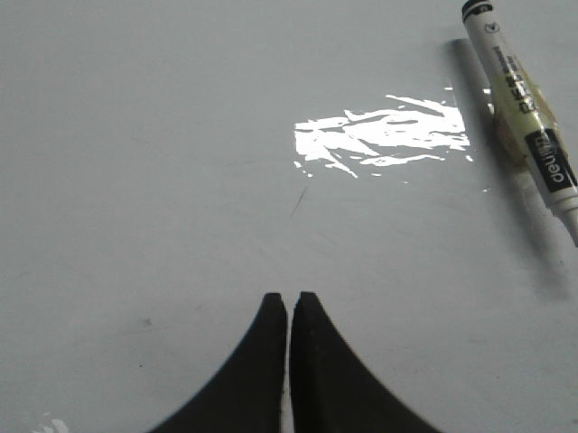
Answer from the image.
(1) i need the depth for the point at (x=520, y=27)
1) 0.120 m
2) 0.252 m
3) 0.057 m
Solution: 2
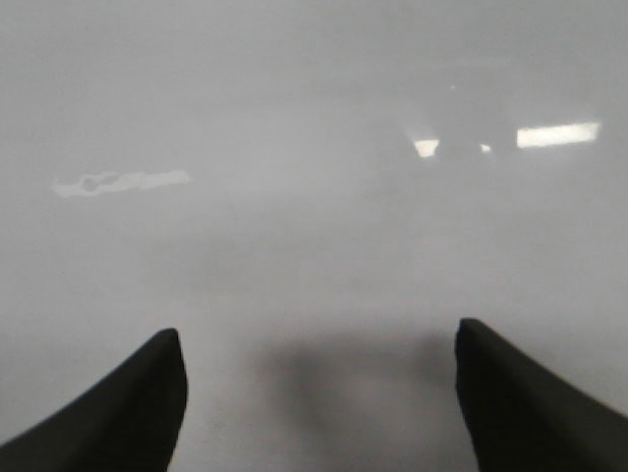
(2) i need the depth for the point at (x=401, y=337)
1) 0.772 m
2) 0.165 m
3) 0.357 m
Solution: 2
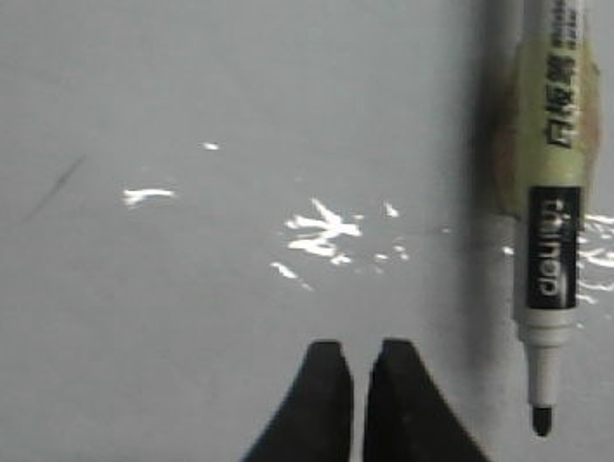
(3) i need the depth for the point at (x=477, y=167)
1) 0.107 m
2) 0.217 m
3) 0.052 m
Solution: 2
